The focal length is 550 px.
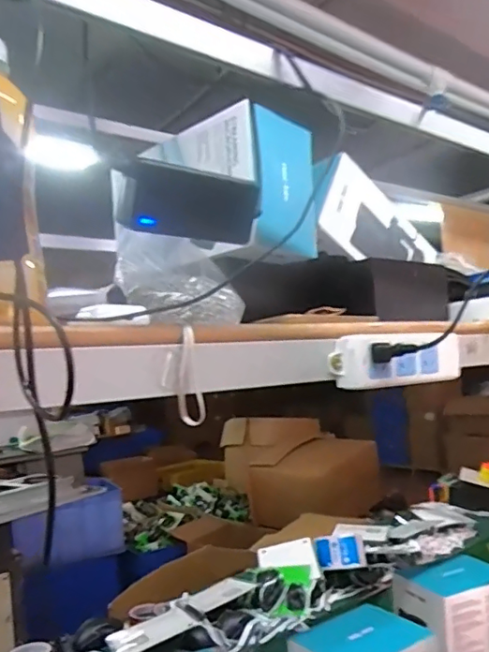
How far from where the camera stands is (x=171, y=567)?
1955 millimetres

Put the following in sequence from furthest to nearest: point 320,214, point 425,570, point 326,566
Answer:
point 326,566 → point 425,570 → point 320,214

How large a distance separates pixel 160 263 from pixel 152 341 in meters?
0.199

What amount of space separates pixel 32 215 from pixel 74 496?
1.982 metres

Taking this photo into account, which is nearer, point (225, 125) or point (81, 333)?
point (81, 333)

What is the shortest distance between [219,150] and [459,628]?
0.739 m

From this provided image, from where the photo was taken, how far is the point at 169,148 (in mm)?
670

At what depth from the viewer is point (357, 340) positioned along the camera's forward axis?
0.539 m

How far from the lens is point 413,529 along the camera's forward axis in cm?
168.2

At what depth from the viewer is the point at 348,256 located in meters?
0.710

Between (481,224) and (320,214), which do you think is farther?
(481,224)

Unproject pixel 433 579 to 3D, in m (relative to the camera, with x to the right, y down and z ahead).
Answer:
(0.293, 0.393, 0.828)

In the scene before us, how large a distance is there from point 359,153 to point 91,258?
3.903ft

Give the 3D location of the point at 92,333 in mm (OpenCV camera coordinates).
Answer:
(-110, 6, 393)

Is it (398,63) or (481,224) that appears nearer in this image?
(398,63)

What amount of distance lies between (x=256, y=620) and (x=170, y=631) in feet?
0.700

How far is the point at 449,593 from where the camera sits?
791 mm

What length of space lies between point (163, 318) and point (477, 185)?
1.860 meters

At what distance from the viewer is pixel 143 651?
100.3 cm

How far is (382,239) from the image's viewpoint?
75.7cm

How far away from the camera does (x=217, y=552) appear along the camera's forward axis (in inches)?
81.77

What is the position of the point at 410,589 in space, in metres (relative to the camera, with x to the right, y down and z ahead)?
(0.259, 0.411, 0.831)

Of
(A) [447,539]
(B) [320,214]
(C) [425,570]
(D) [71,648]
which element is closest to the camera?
(B) [320,214]
